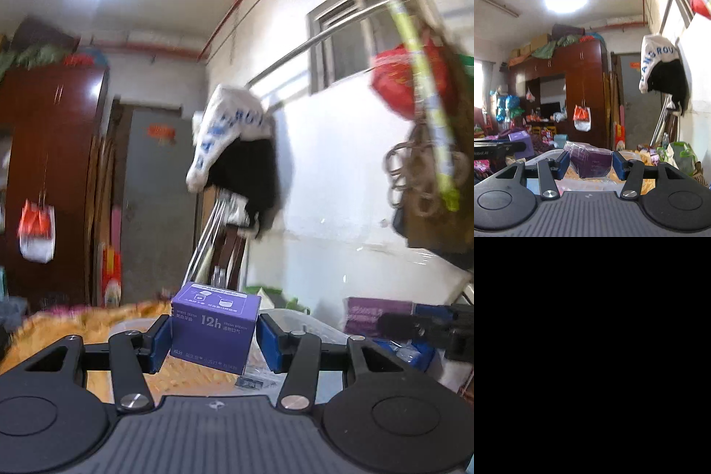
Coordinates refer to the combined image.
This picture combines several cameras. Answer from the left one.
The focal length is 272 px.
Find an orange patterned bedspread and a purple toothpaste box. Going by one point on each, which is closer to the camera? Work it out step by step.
Orange patterned bedspread: at (68, 325), depth ~ 104.4 cm
Purple toothpaste box: at (216, 325), depth ~ 13.5 cm
Depths: 13.5 < 104.4
Closer to the camera: purple toothpaste box
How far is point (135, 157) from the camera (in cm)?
246.7
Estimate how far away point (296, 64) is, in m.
1.135
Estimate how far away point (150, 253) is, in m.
2.687
